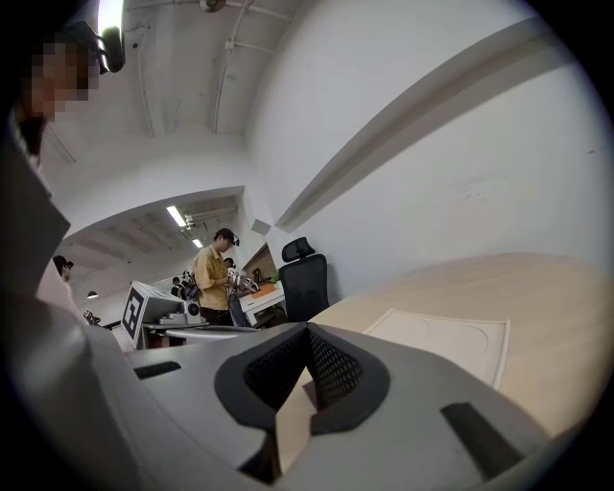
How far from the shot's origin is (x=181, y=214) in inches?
105.23

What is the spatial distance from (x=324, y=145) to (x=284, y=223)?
104.3cm

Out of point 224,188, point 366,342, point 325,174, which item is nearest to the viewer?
point 366,342

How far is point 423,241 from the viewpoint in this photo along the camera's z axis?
59.8 cm

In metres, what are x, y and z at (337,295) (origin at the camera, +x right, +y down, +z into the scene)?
(0.266, 0.463, 1.290)

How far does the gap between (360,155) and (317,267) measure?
85.0 centimetres

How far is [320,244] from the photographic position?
1269 millimetres

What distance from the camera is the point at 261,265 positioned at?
11.099 ft

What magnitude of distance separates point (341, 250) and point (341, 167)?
0.593 metres

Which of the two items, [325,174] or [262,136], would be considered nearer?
[325,174]

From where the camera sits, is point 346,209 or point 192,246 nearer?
point 346,209

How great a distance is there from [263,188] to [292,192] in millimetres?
649

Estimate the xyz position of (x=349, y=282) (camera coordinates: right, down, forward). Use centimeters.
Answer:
(32.7, 29.0, 110.9)

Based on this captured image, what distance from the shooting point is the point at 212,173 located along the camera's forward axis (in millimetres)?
1475

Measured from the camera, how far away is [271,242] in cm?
179.4

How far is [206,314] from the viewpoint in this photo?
3.859 ft

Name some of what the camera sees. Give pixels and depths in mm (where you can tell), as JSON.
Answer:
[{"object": "lid", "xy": [451, 340]}, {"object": "yellow shirt", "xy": [214, 278], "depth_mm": 1335}]

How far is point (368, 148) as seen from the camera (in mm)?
669
